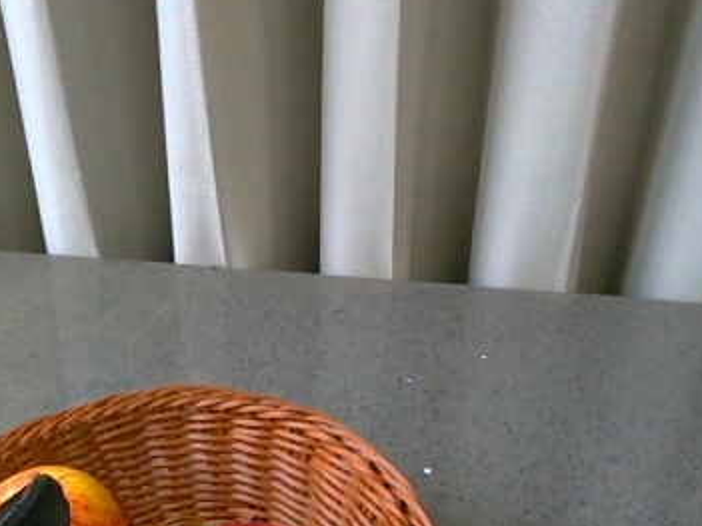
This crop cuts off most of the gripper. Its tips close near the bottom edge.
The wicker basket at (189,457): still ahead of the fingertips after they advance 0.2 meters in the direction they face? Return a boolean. True
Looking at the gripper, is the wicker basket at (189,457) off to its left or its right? Left.
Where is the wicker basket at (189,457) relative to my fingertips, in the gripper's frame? 0.072 meters to the left / 0.194 meters down / 0.253 meters forward.
